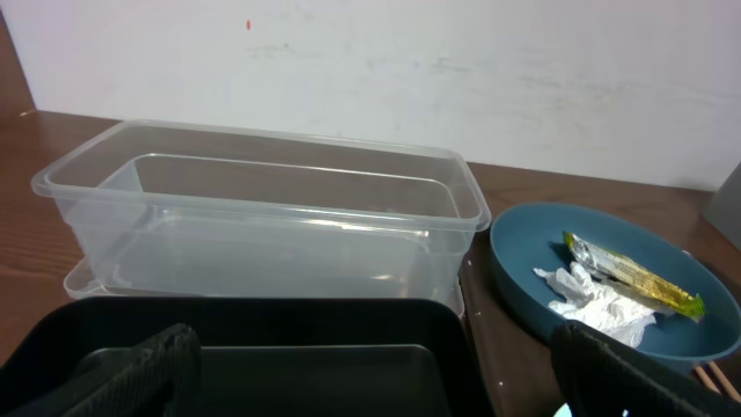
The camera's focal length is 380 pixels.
**Which way should the gripper move sideways to line up with the blue bowl located at (683, 342), left or right?**
right

**The black tray located at (305, 357): which way does the blue bowl located at (683, 342) have to move to get there, right or left?**
left

**Does 100 millimetres of forward motion overshoot the black tray located at (305, 357), in terms of where the gripper's fingertips end up? Yes or no?**
No.

